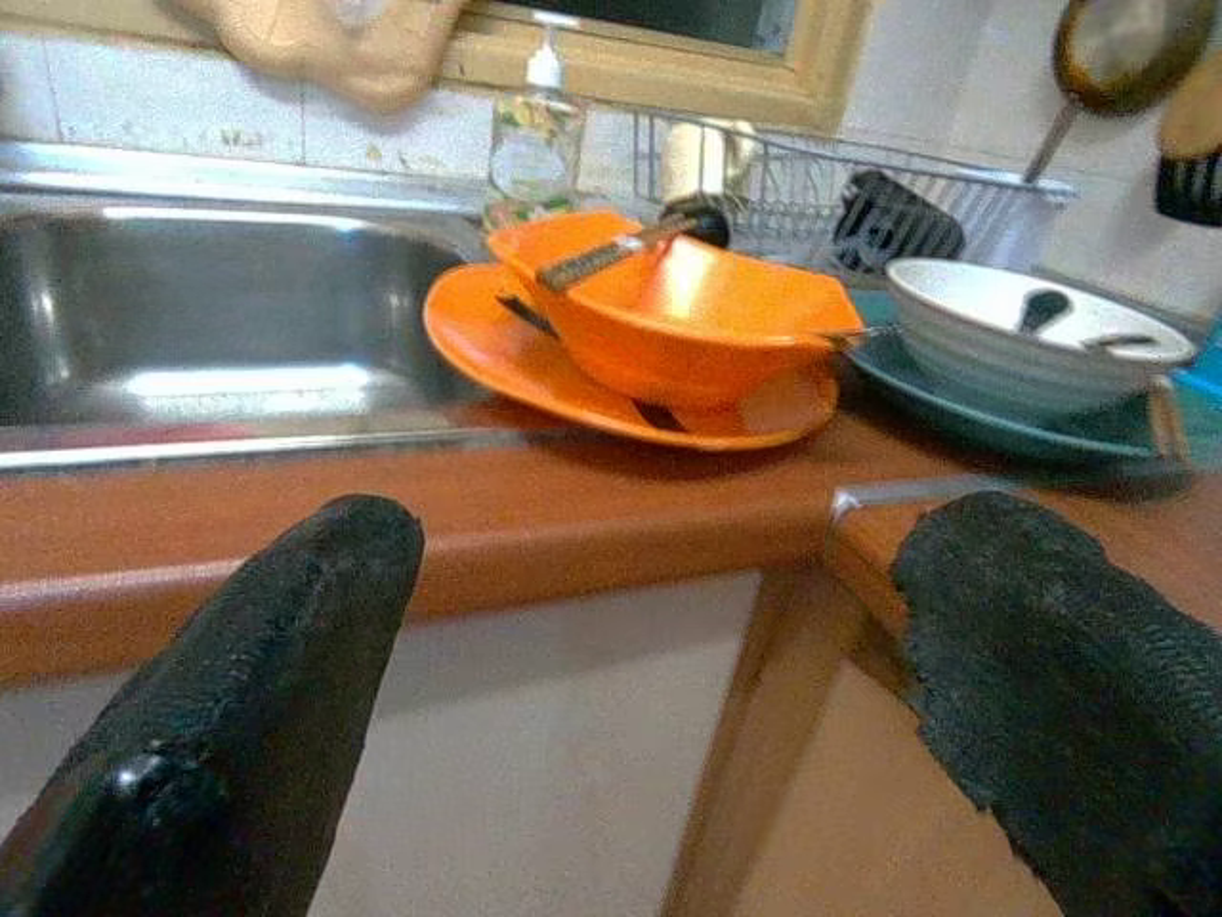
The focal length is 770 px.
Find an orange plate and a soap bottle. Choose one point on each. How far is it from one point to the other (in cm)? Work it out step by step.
Orange plate: at (489, 344), depth ≈ 39.4 cm
Soap bottle: at (537, 123), depth ≈ 62.1 cm
Offset in the image plane ≈ 21.0 cm
Depth offset = 62.1 − 39.4 = 22.7 cm
Distance = √(offset in the image plane² + depth offset²) = √(21.0² + 22.7²) = 30.9 cm
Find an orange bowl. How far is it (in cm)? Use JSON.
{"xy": [669, 300], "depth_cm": 45.2}
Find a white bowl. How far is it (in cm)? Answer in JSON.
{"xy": [978, 358], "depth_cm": 39.3}
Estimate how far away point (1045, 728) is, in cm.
7.3
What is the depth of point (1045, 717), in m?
0.073
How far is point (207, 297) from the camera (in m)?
0.617
